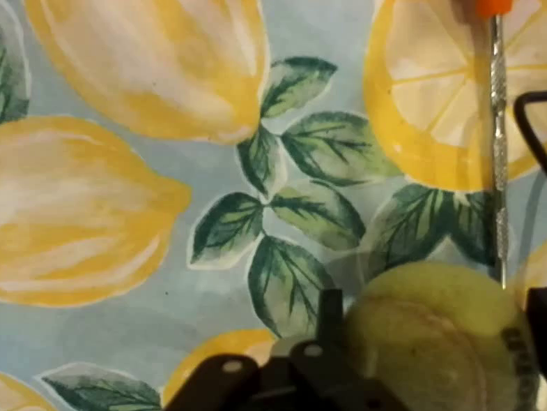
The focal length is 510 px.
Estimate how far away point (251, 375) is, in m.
0.113
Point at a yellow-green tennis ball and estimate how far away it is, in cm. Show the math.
Location: (435, 333)
Edge pixels: (370, 282), (532, 409)
Size in the image = sqrt((532 - 370)**2 + (409 - 282)**2) = 206 px
Real size ~ 5.8 cm
Distance = focal length * real size / size in the image = 510 * 5.8 / 206 = 14.4 cm
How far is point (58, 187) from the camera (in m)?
0.176
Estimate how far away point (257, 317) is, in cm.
19.8
